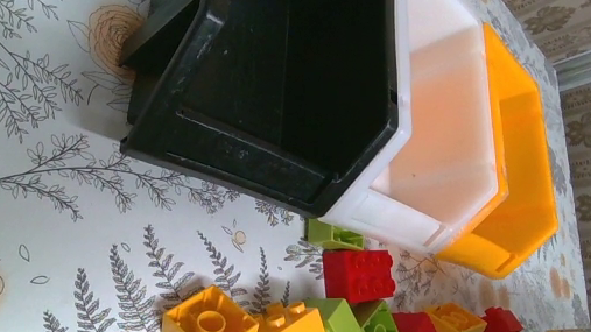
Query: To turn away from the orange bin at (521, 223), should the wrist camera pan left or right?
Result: left
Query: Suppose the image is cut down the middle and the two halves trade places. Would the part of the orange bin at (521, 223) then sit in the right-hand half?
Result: no
